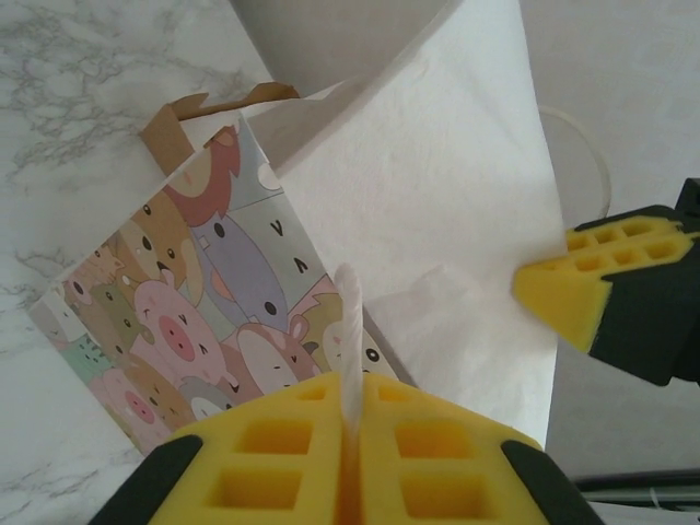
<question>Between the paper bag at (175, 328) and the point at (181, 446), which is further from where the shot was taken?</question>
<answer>the paper bag at (175, 328)</answer>
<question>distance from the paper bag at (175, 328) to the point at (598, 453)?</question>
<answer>70.7 centimeters</answer>
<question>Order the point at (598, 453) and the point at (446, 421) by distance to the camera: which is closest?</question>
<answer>the point at (446, 421)</answer>
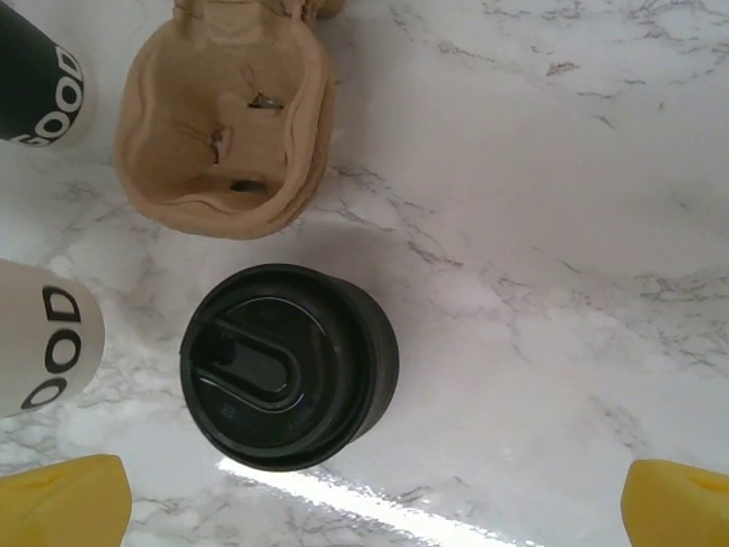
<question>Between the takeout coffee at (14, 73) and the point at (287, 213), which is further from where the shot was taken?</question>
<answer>the takeout coffee at (14, 73)</answer>
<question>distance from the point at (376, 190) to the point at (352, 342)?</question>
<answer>9.2 centimeters</answer>
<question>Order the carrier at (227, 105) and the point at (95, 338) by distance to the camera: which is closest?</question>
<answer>the point at (95, 338)</answer>
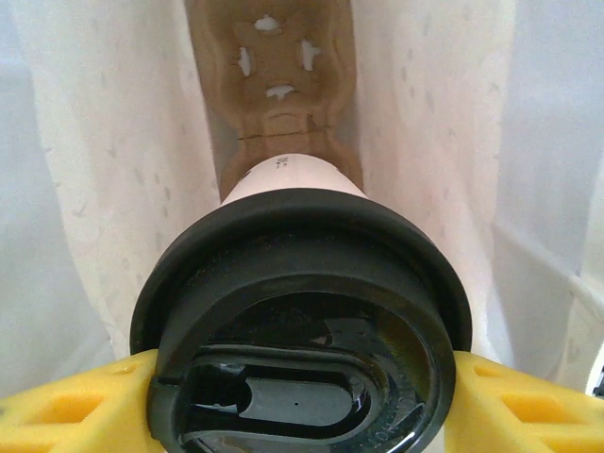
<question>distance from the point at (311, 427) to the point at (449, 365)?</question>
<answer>3.3 centimeters</answer>
